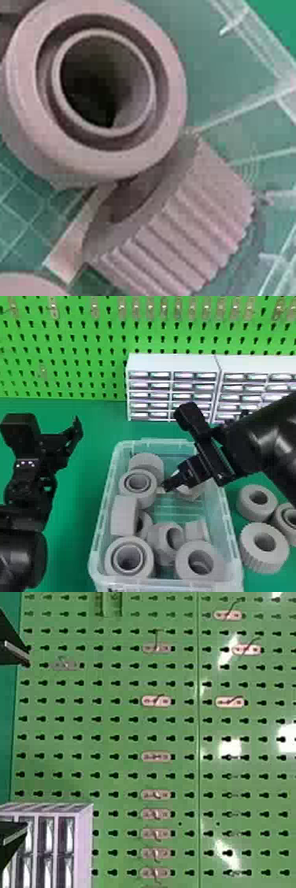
In this photo, does the ribbed gray cylinder at (185, 224) lie less than 40 cm from the point the shot was taken from? True or false?
Answer: true
At what distance from the camera does the point at (266, 140) appear, in centimeters?
Answer: approx. 27.5 cm
Using depth, how far is the gray double-ringed cylinder at (166, 92) from the ribbed gray cylinder at (185, 224), in centimeters?
Answer: approx. 7.3 cm
Depth to the point at (59, 181), please. Use centimeters.
Answer: approx. 24.1 cm
From where this photo was taken, how far away is the point at (236, 252), in centimeters?
Answer: approx. 24.2 cm
